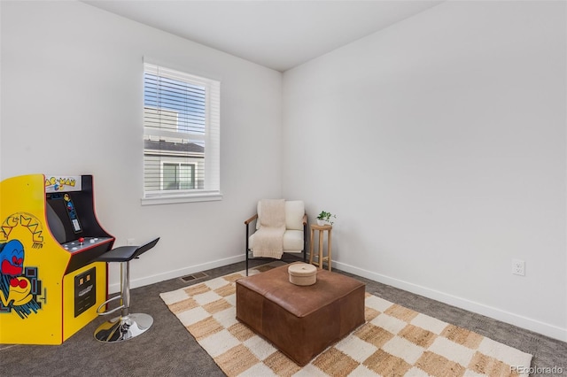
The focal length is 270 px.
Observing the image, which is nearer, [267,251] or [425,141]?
[425,141]

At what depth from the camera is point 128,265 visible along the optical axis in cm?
202

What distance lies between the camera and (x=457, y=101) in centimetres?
240

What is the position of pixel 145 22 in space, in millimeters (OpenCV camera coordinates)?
(-1426, -1719, 2807)

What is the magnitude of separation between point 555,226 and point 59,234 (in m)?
3.73

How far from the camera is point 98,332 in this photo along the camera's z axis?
6.61ft

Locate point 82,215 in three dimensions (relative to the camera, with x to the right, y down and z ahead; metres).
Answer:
(-1.72, 0.23, 2.33)

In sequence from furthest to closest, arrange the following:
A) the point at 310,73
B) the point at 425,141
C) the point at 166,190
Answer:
1. the point at 310,73
2. the point at 166,190
3. the point at 425,141

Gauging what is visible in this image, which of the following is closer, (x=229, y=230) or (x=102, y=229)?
(x=102, y=229)

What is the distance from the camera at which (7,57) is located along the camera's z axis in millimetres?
2162

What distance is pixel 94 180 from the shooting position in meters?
2.58

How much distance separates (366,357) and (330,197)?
6.55 ft

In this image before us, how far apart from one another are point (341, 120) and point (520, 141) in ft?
5.69

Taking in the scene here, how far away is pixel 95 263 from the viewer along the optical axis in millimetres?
2258

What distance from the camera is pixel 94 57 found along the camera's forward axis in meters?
2.55

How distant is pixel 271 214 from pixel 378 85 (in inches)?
79.5

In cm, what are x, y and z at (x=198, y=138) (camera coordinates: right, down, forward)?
(-104, -61, 333)

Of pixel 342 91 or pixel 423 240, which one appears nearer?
pixel 423 240

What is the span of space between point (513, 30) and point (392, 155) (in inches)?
52.1

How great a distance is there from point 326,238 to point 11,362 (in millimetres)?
2954

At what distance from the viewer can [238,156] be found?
12.0ft

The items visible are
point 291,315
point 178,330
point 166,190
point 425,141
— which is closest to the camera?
point 291,315

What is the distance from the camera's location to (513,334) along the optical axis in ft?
6.64
